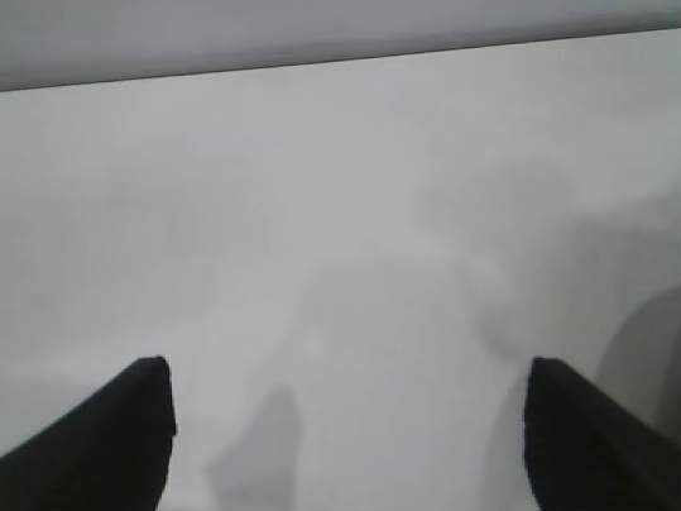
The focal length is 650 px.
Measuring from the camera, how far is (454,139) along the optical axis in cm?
32.3

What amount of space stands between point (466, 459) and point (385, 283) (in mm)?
80

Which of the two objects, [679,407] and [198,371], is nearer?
[198,371]

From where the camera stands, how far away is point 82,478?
0.281ft

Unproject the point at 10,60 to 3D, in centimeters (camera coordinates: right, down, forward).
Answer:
(-13.1, -7.7, 26.3)

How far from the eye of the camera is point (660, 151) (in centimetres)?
36.7

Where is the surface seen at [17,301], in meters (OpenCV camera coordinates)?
(-0.113, 0.016, 0.232)

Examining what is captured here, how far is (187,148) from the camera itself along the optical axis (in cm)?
27.4

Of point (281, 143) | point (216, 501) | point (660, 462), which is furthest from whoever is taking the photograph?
point (281, 143)

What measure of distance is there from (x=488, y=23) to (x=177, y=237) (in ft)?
0.685

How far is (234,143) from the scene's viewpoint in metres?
0.282

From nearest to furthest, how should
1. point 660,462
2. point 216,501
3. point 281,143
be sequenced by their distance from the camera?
1. point 660,462
2. point 216,501
3. point 281,143

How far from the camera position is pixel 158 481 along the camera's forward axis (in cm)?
11.5

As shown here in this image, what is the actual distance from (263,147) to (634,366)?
7.92 inches

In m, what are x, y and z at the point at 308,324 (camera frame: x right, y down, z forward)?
(-0.013, 0.028, 0.265)

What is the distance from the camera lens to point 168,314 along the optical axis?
24.7 cm

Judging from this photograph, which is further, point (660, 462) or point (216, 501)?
point (216, 501)

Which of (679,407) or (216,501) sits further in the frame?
(679,407)

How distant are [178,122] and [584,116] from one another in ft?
0.719

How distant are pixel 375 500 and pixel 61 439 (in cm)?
18.1

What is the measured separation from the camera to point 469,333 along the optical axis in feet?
0.944

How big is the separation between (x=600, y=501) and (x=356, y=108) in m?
0.244

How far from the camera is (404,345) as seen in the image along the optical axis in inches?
10.86
